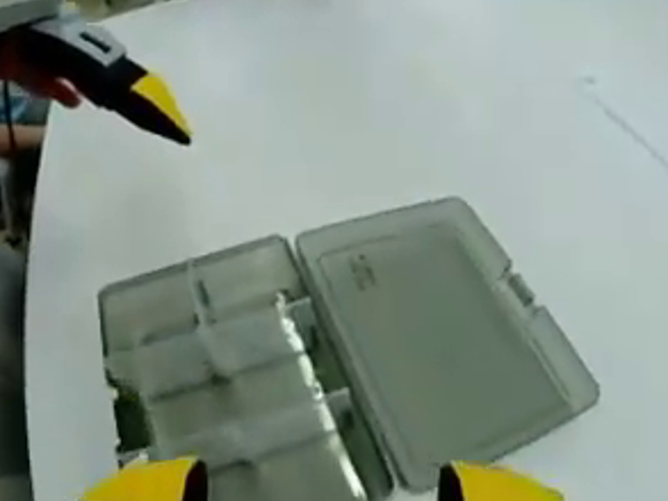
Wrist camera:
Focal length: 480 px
What's the camera depth reading for the spot at [587, 442], in centimetres? Just the number.
Answer: 23.3
Estimate depth: the spot at [96, 130]. [centimetres] Just the number.
Answer: 45.0
How far does the box at [121, 306] lie from the point of view of this shot, in centimetres? Just the number.
Answer: 26.0
From where this photo was taken, how far away is the spot at [527, 379], in centimetres? Just the number.
Answer: 23.8
Check whether the distance from the camera to the spot at [226, 142] is below 90 cm.
Answer: yes
I'd like the distance from the camera to the spot at [286, 256]. [centimetres] Just the number.
Answer: 28.1
Does the camera see the spot at [338, 3] from a shorter distance than the spot at [438, 408]?
Answer: no
need distance the box at [121, 306] to the spot at [527, 379]
[centimetres] Just the number.
Answer: 23.1
